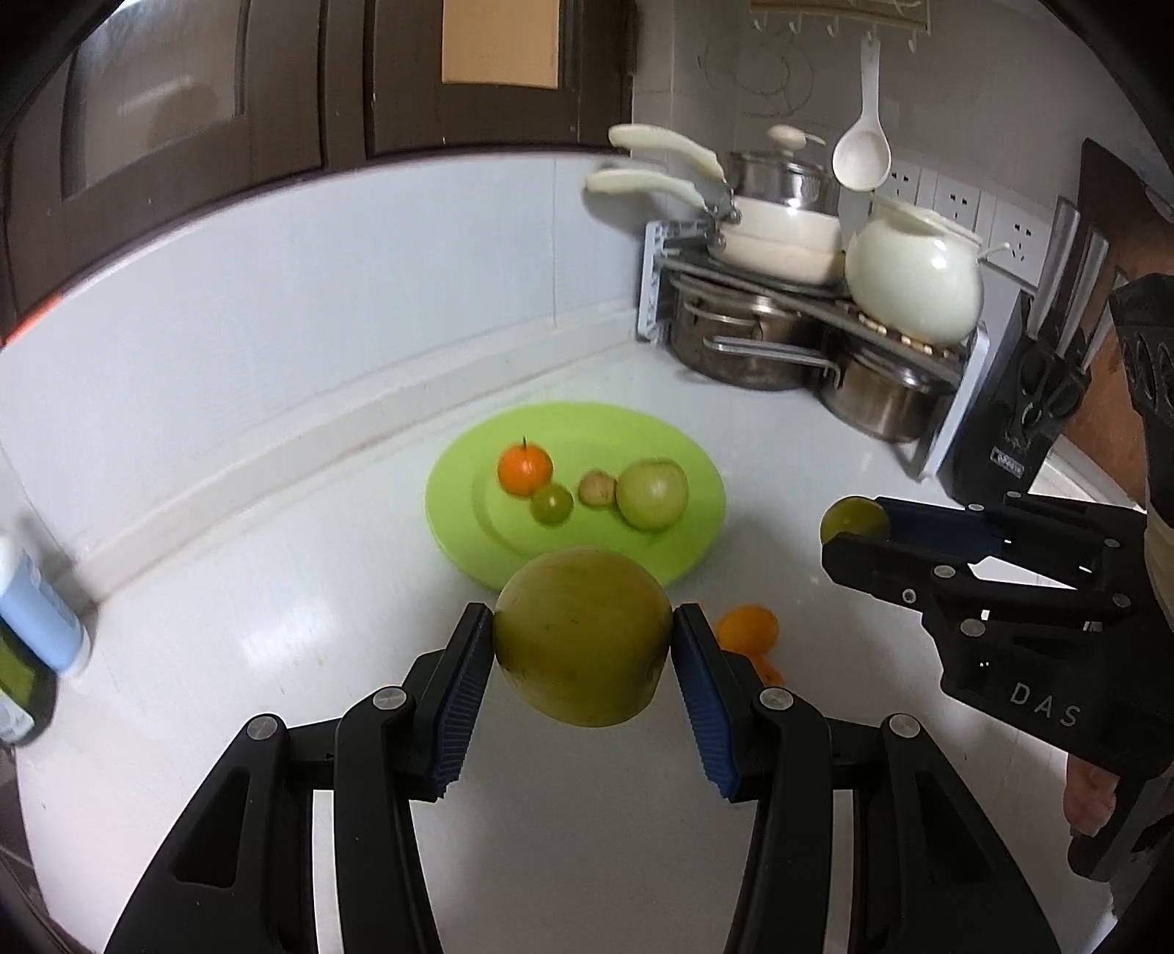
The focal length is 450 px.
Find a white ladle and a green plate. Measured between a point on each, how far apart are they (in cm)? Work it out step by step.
White ladle: pixel (862, 160), depth ~ 31.5 cm
Green plate: pixel (486, 531), depth ~ 30.2 cm
Offset across the image ~ 53.8 cm
Depth offset = 31.5 - 30.2 = 1.3 cm
Straight-line distance = sqrt(offset across the image**2 + depth offset**2) = sqrt(53.8**2 + 1.3**2) = 53.8 cm
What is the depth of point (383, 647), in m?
0.242
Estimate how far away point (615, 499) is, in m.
0.304
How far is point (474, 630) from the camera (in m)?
0.101
